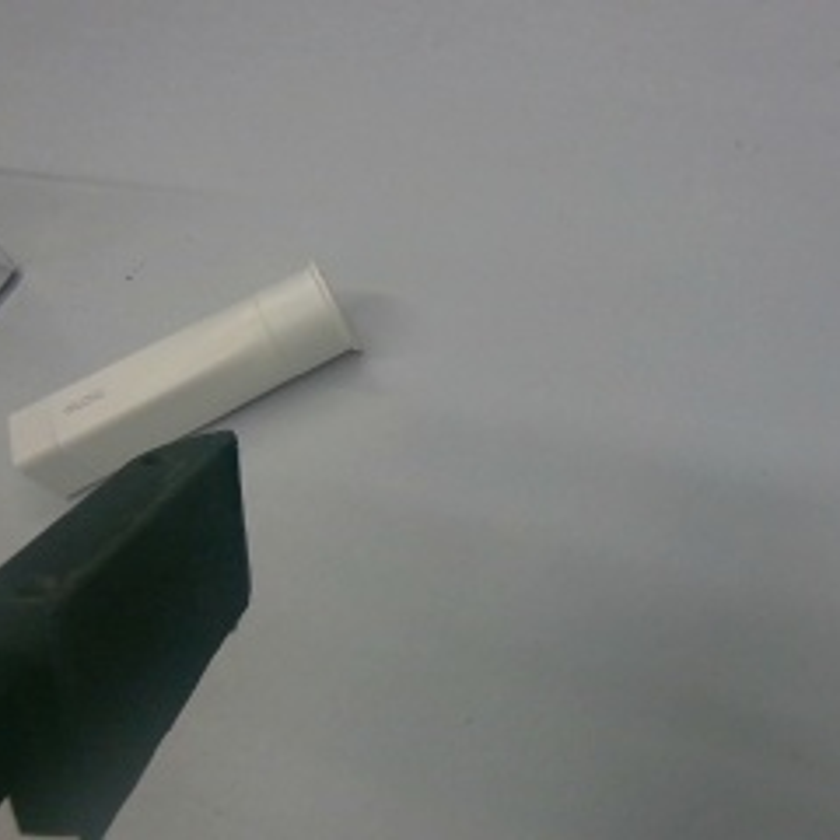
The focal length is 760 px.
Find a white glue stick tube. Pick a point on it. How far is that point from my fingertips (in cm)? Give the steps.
Where the fingertips would meet: pixel (556, 463), depth ≈ 11.2 cm
White glue stick tube: pixel (183, 379), depth ≈ 18.8 cm
Forward = object depth - fingertip depth = 18.8 - 11.2 = 7.6 cm
Right of the fingertips ≈ -8.6 cm
Down from the fingertips ≈ -1.6 cm
Straight-line distance = sqrt(forward^2 + right^2 + down^2) = sqrt(7.6^2 + (-8.6)^2 + (-1.6)^2) = 11.6 cm
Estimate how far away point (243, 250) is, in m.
0.240
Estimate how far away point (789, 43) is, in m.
0.254
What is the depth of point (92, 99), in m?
0.306
